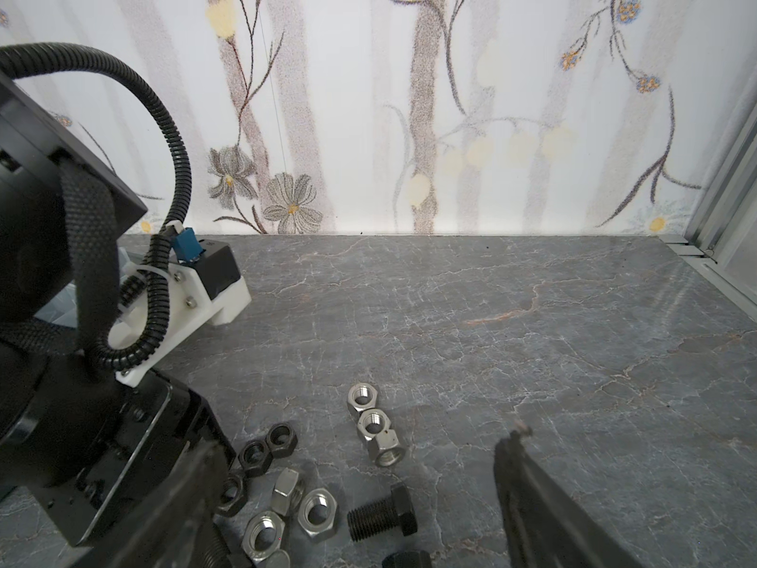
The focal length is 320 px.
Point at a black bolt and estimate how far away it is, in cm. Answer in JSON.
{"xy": [389, 513], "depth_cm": 19.7}
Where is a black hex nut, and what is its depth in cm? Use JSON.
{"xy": [235, 482], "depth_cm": 22.8}
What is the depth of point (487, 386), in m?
0.279
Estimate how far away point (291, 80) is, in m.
0.432
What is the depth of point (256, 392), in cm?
29.7
